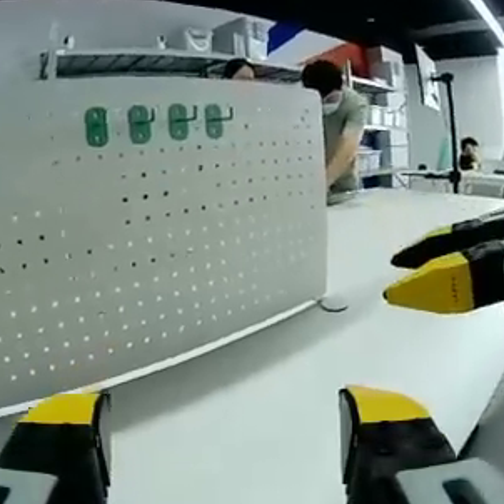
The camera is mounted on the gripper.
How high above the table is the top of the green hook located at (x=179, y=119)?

It reaches 0.331 m.

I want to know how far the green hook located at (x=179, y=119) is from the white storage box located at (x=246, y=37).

I get 2.827 m.

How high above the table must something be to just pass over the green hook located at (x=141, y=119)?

It reaches 0.328 m.

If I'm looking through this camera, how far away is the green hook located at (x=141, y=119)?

The depth is 0.388 m.

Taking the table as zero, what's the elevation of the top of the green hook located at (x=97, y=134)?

Its top is 0.331 m up.

